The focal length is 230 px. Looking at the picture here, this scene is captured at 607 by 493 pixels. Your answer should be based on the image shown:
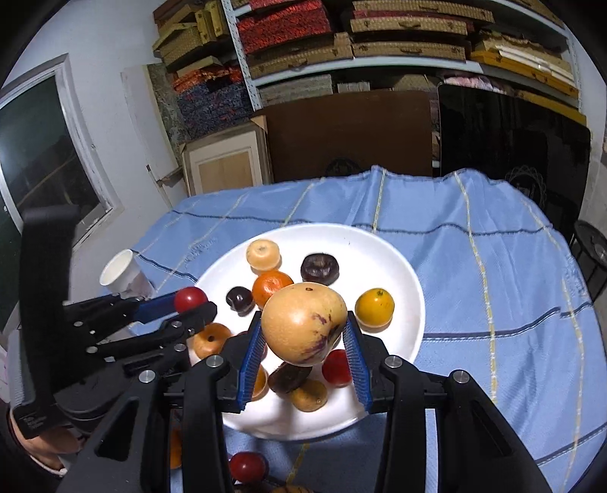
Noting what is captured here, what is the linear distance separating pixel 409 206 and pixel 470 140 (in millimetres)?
796

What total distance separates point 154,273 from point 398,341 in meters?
0.407

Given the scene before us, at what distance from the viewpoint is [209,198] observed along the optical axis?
1.849 ft

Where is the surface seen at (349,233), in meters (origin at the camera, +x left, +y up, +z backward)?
(-0.056, 0.031, -0.286)

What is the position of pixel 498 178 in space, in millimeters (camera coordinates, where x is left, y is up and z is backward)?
(-897, 372, -759)

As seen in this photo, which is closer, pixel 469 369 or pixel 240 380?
pixel 240 380

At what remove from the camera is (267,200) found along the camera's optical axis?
0.463 meters

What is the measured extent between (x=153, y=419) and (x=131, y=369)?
5.7 centimetres

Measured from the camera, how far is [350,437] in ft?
0.478

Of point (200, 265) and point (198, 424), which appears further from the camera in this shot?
point (200, 265)

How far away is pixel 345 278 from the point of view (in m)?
0.265

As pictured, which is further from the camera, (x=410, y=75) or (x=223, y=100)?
(x=223, y=100)

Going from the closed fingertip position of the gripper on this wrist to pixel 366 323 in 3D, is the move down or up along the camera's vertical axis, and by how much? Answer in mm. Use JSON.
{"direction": "down", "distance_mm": 22}

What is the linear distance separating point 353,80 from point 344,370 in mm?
1208

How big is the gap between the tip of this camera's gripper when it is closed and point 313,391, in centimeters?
6.9

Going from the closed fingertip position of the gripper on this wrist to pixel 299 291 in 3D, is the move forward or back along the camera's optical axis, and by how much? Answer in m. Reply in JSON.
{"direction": "back", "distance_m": 0.027}

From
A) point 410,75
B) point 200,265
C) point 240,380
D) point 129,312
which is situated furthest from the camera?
point 410,75

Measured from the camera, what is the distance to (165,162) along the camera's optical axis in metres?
1.233

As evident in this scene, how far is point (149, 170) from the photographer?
1.140 m

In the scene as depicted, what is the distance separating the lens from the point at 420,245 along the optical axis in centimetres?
28.3

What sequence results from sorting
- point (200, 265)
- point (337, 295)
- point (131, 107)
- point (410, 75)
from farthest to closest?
point (131, 107), point (410, 75), point (200, 265), point (337, 295)

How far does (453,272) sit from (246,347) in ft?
0.825

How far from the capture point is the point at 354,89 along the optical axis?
0.883 meters

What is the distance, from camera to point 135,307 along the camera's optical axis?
5.69 inches

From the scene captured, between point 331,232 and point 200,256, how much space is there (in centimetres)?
23.0

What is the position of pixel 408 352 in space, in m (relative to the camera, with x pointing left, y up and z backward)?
(-0.081, -0.074, -0.160)

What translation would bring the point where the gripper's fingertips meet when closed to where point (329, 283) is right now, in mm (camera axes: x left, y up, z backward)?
(-27, 8, -132)
